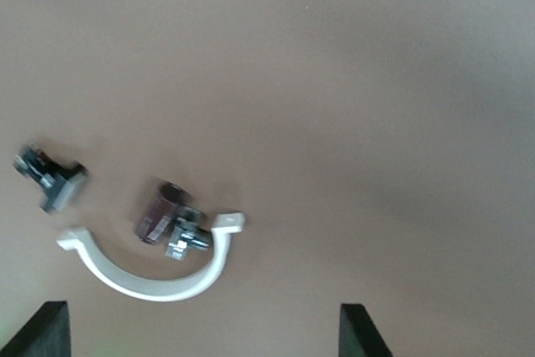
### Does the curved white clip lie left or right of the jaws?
Easy: left.

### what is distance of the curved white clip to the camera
Approximately 51.2 centimetres.

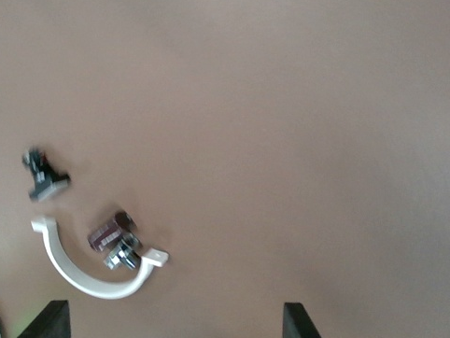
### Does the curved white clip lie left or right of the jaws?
Easy: left.

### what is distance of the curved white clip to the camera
Approximately 51.7 centimetres.

